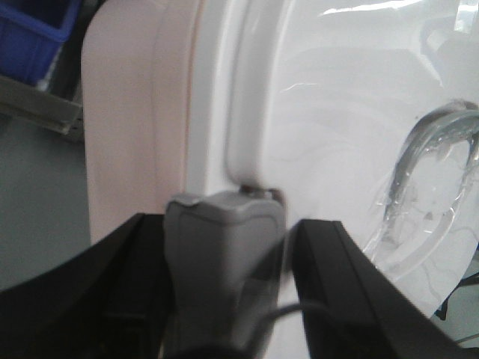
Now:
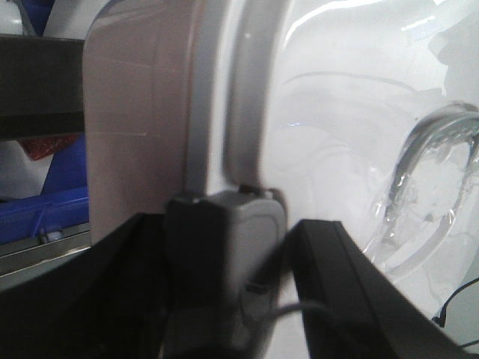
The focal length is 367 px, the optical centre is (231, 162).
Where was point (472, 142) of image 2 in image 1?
[472, 140]
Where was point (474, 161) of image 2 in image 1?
[474, 159]
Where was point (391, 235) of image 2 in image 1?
[391, 233]
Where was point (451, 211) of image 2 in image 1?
[451, 209]
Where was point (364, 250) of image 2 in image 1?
[364, 250]
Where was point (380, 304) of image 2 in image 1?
on the gripper
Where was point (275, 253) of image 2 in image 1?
[274, 254]
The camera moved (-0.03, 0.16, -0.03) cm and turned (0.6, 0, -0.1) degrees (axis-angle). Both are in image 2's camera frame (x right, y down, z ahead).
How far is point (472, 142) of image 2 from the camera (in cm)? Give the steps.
Same point in image 1: (472, 140)
Lens distortion: small
Without the rotation = (472, 140) rotated by (-0.6, 0, 0.1) degrees = (472, 144)
Disparity in y = 144 - 142 = 2 px, too small to triangulate
Depth ≈ 19.7 cm
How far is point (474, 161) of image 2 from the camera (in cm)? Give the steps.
Same point in image 1: (474, 159)
Lens distortion: small
Without the rotation = (474, 159) rotated by (-0.6, 0, 0.1) degrees = (474, 163)
Disparity in y = 163 - 161 = 2 px, too small to triangulate
Depth ≈ 21.2 cm
